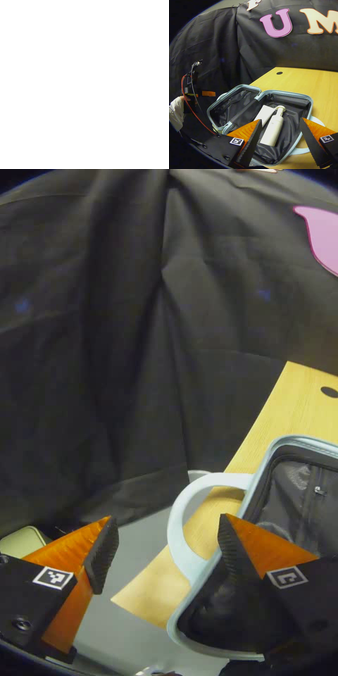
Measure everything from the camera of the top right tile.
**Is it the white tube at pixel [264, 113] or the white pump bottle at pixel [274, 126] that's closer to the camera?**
The white pump bottle.

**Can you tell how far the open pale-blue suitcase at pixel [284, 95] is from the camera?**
Around 0.342 m.

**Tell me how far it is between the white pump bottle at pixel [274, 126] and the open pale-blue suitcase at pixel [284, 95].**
Around 0.170 m.

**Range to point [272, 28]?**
Around 0.572 m.

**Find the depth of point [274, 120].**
Around 0.264 m.

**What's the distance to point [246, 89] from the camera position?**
Around 0.503 m.

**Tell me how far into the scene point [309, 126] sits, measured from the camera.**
Around 0.084 m.

